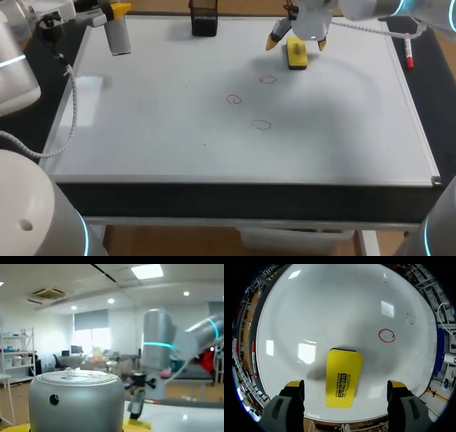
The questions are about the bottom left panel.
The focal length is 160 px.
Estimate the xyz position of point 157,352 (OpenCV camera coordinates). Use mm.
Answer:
(142, 12, 493)

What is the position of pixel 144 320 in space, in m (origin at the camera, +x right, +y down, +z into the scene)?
(0.112, -0.090, 0.531)

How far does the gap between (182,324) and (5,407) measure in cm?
533.1

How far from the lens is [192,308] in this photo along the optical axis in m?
4.841

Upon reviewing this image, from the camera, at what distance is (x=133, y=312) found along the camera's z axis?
217.79 inches

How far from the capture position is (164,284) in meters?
3.695

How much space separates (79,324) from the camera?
6204 mm

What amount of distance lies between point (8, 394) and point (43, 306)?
3249 millimetres

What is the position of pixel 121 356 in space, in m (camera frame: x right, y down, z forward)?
(0.309, 0.265, 5.411)

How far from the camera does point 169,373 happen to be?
1618mm

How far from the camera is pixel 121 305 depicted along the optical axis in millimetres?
5562

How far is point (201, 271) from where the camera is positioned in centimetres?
289.0

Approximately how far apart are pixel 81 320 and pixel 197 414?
5.937m

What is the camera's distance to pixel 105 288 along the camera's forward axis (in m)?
4.245

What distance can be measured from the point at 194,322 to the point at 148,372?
5.148 metres

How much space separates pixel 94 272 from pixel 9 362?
10.883 ft

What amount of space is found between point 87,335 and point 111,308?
4.417 feet

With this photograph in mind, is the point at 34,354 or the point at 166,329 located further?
the point at 34,354

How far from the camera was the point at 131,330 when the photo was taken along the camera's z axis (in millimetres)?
5566

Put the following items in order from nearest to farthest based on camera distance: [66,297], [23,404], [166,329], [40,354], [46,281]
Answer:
[166,329] < [23,404] < [46,281] < [66,297] < [40,354]

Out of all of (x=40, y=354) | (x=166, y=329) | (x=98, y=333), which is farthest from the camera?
(x=98, y=333)

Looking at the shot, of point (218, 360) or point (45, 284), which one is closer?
point (45, 284)
